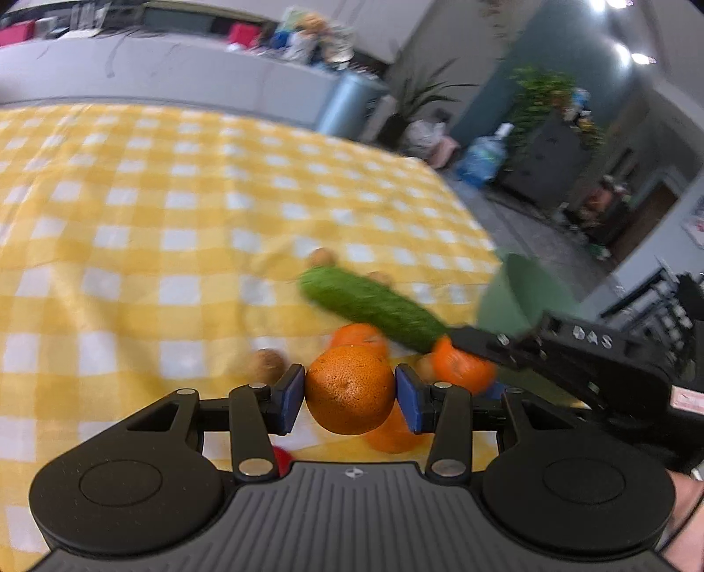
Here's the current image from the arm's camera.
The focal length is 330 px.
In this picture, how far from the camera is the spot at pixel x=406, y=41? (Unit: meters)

approximately 1.537 m

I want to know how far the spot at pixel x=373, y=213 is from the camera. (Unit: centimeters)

approximately 41.3 cm

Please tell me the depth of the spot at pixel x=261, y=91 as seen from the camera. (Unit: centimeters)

approximately 133.5 cm

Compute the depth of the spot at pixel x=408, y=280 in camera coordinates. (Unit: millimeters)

approximately 351 mm

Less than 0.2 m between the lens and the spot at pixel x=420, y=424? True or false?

true

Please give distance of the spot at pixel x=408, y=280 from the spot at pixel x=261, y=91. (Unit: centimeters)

approximately 147.1 cm

